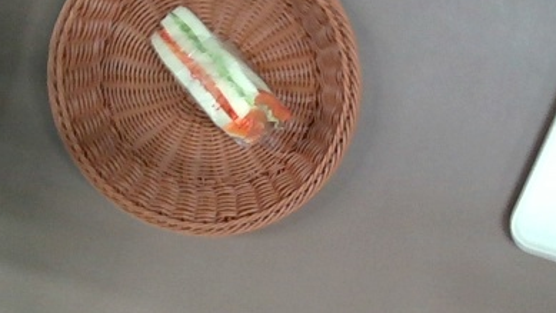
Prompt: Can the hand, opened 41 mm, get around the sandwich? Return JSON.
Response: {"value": false}

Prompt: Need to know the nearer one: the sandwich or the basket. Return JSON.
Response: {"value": "sandwich"}

